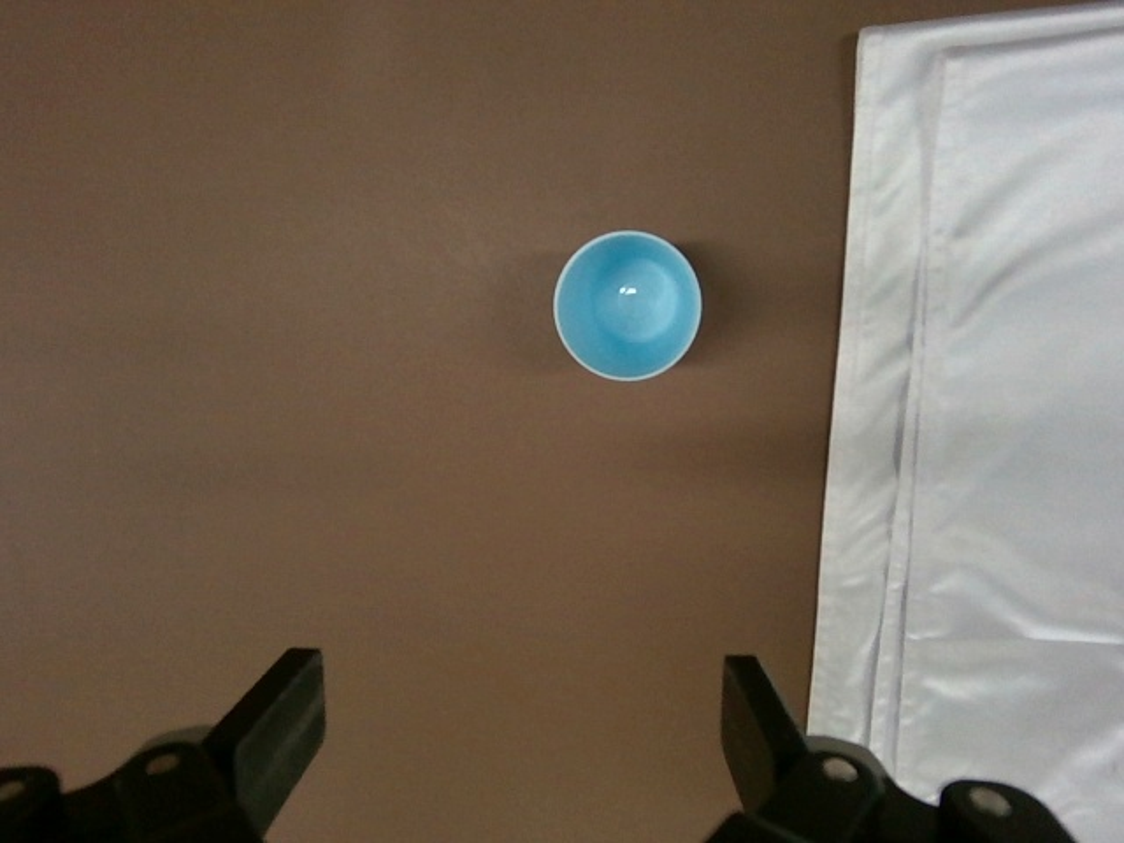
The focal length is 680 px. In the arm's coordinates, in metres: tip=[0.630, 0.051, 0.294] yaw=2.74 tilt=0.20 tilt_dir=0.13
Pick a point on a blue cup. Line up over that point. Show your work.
Blue cup: at (626, 294)
Where the gripper would land: (628, 438)
Gap right in the image ~ -0.001 m
Gap up in the image ~ 0.094 m
Image right, in the arm's axes = (cos(yaw), sin(yaw)) = (cos(2.74), sin(2.74)) = (-0.920, 0.391)
Image up, in the arm's axes = (-sin(yaw), cos(yaw)) = (-0.391, -0.920)
Move = gap right * image right + gap up * image up = -0.001 * (-0.920, 0.391) + 0.094 * (-0.391, -0.920) = (-0.036, -0.087) m
Goal = tip + move = (0.630, 0.051) + (-0.036, -0.087) = (0.594, -0.036) m
Length of the move = sqrt((-0.036)**2 + (-0.087)**2) = 0.094 m
Already lined up (within 0.02 m)? 0.094 >= 0.02, so no
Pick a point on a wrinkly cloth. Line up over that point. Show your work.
Wrinkly cloth: at (970, 624)
Where the gripper would land: (628, 438)
Gap right in the image ~ 0.221 m
Gap up in the image ~ -0.120 m
Image right, in the arm's axes = (cos(yaw), sin(yaw)) = (cos(2.74), sin(2.74)) = (-0.920, 0.391)
Image up, in the arm's axes = (-sin(yaw), cos(yaw)) = (-0.391, -0.920)
Move = gap right * image right + gap up * image up = 0.221 * (-0.920, 0.391) + (-0.120) * (-0.391, -0.920) = (-0.156, 0.197) m
Goal = tip + move = (0.630, 0.051) + (-0.156, 0.197) = (0.474, 0.248) m
Length of the move = sqrt((-0.156)**2 + 0.197**2) = 0.251 m
Already lined up (within 0.02 m)? 0.251 >= 0.02, so no
